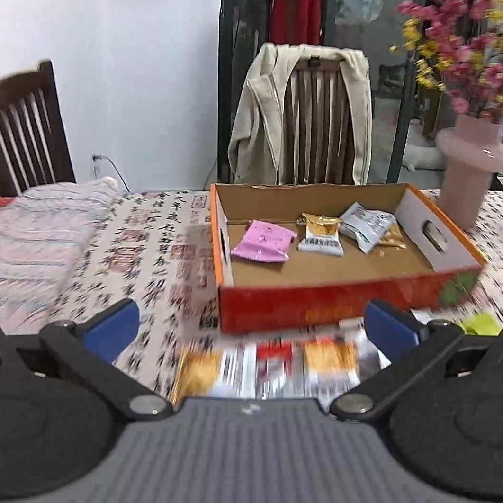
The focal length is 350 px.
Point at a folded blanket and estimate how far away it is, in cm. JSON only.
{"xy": [8, 242], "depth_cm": 43.8}
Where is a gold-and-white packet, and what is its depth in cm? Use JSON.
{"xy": [321, 235], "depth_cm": 49.6}
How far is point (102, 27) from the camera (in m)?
1.41
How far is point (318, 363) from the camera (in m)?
0.26
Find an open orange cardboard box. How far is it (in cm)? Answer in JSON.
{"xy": [282, 308], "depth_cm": 33.8}
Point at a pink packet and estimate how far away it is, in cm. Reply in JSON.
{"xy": [264, 242], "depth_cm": 46.4}
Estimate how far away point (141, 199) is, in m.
0.60
